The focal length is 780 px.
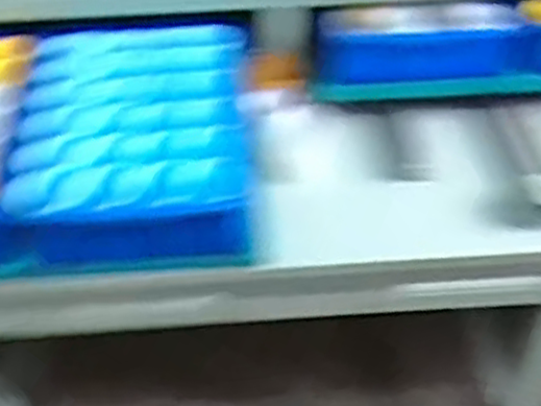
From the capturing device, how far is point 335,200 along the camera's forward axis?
1.143 metres

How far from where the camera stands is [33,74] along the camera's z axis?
1.086 metres

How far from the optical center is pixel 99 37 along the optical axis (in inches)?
45.77

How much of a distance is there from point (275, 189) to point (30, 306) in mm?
385

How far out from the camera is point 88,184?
96.2cm

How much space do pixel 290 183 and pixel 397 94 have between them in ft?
0.842

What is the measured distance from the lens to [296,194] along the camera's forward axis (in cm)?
114.6

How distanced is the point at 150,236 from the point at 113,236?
1.73 inches

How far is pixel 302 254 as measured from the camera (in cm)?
115.6

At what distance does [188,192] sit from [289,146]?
0.842 feet

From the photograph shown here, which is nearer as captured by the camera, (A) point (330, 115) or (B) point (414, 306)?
(B) point (414, 306)

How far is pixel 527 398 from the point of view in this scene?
1.536m

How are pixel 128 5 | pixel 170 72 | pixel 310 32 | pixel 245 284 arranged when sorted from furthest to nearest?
pixel 128 5
pixel 310 32
pixel 170 72
pixel 245 284

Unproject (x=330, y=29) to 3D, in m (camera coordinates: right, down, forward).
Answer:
(0.094, -0.270, 1.216)

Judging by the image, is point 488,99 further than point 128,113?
Yes

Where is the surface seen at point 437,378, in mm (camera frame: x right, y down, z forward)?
(324, 341, 1520)

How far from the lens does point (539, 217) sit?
108.4 centimetres

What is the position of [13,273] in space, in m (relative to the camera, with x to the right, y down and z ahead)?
(-0.317, 0.087, 0.946)

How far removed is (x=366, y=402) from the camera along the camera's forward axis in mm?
1549

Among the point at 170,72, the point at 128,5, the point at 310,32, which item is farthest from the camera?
the point at 128,5

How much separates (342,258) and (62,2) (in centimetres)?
67.0

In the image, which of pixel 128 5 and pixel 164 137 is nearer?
pixel 164 137

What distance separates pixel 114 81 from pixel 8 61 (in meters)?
0.184
